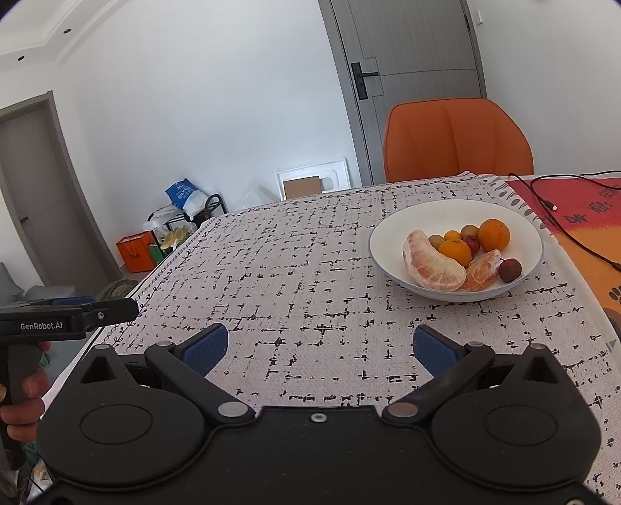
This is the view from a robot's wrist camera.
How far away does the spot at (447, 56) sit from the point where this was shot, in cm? Relative to the camera, the spot at (447, 56) sits at a depth of 129.3 cm.
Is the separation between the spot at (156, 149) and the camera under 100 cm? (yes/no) no
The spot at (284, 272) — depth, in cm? The range from the camera to the spot at (284, 272) is 39.7 cm.
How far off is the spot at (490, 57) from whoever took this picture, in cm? The spot at (490, 57) sits 112.1 cm from the camera.
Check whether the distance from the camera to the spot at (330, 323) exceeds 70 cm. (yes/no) no
